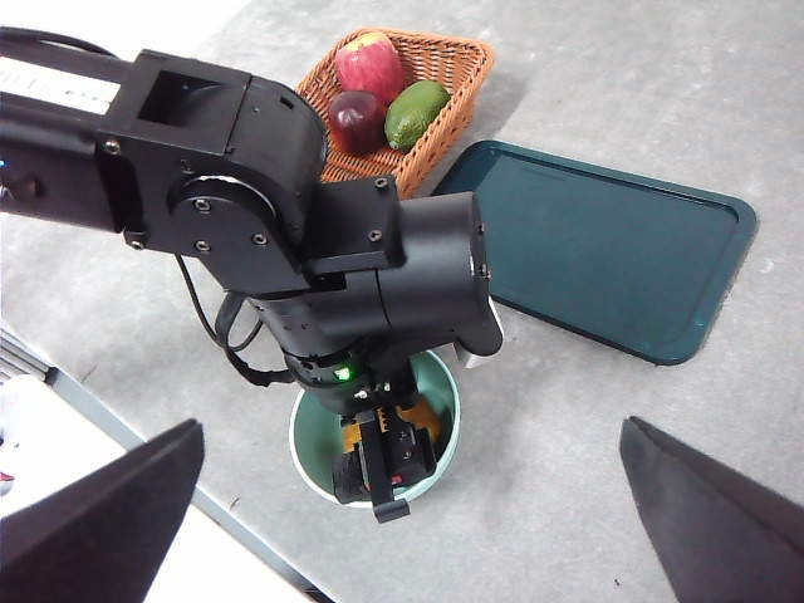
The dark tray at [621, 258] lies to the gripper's right.
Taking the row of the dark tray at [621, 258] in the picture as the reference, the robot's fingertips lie below it.
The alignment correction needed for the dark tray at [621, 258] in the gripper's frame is 0.169 m right and 0.063 m down.
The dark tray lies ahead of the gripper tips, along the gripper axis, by 0.336 m.
